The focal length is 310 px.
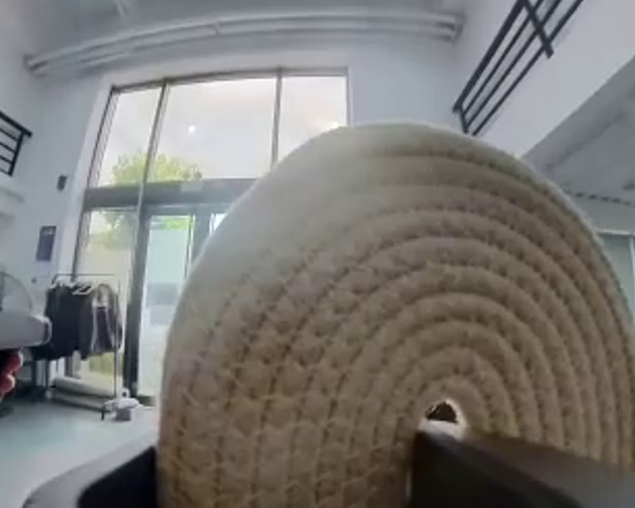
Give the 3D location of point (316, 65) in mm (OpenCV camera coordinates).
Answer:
(10, -2654, 4055)

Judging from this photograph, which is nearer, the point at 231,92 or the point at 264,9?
the point at 264,9

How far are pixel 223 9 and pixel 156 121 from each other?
1822mm

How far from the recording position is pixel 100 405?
2824 mm

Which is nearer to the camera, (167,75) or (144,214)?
(144,214)

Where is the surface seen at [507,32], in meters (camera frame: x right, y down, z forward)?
(1.741, -2.031, 2.309)

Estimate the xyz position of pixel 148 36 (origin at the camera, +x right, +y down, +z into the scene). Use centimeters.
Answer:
(-226.8, -304.4, 349.6)

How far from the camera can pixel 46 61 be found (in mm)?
3444

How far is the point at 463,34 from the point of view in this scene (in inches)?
132.67

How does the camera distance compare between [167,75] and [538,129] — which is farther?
[167,75]

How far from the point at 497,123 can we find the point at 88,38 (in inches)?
212.18

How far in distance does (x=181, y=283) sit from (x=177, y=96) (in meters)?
2.79

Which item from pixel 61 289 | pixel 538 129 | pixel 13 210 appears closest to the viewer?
pixel 538 129

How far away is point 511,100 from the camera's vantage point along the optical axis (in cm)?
255.0

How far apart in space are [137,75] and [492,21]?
15.394 feet

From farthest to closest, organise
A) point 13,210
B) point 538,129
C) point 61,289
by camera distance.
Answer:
point 13,210
point 61,289
point 538,129

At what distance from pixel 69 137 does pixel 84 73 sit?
4.052 ft

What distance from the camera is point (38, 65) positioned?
3.46 m

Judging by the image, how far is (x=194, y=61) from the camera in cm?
383.8

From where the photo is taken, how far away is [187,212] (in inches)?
144.63

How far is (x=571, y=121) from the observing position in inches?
66.11

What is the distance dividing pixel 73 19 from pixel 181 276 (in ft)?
14.94

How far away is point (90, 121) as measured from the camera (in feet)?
11.92
